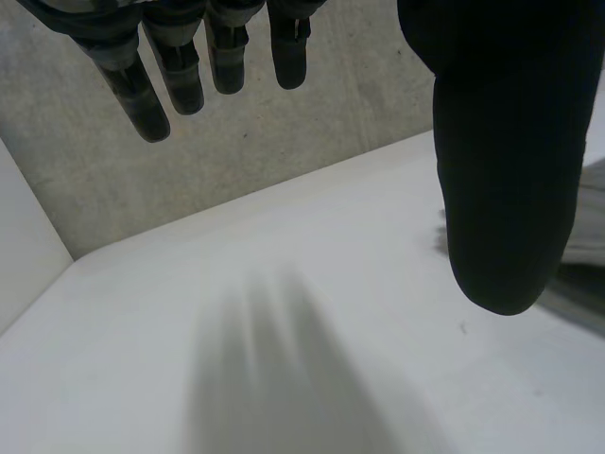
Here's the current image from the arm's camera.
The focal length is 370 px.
what is distance of the spot at (x=527, y=417) to the camera
[millimetres] Just the number.
151
In three-dimensional space, how far apart are the spot at (x=39, y=376) and the spot at (x=172, y=365)? [millimetres] Just the number.
138
How far off is the spot at (x=78, y=184) from whoever took this picture? [millimetres] Just the number.
620
Calculate the distance from the spot at (x=326, y=146) to the spot at (x=99, y=284). [millimetres] Just the number.
434
